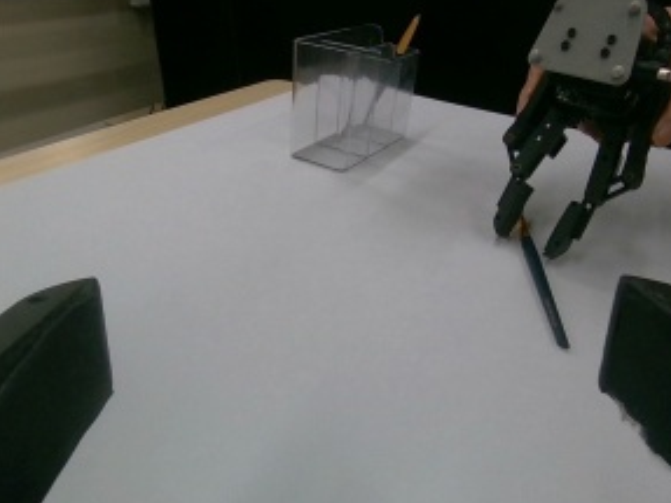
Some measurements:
farther from lens, point (x=578, y=466) or point (x=461, y=183): point (x=461, y=183)
depth to point (x=291, y=307): 283 mm
camera proximity point (x=482, y=366) vs point (x=101, y=148): point (x=482, y=366)
point (x=101, y=148) → point (x=461, y=183) length: 354 mm
lens-to-point (x=550, y=429) distance: 229 mm
point (x=578, y=466) ↔ point (x=482, y=366) distance: 61 mm
point (x=599, y=436) depth estimate: 229 mm
